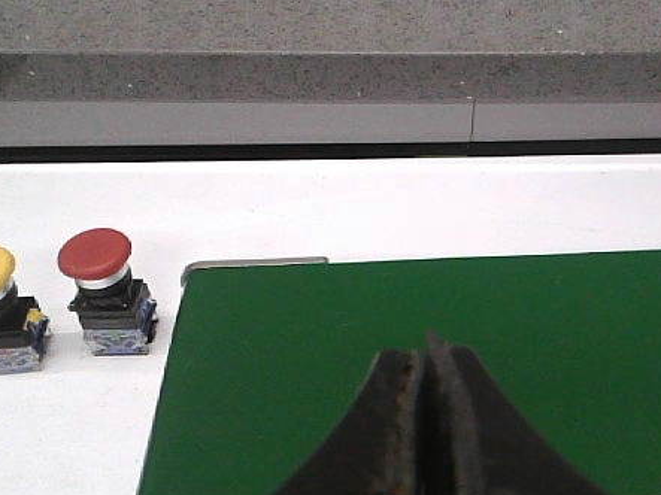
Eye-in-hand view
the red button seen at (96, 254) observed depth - 41 cm
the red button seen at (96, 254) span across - 4 cm
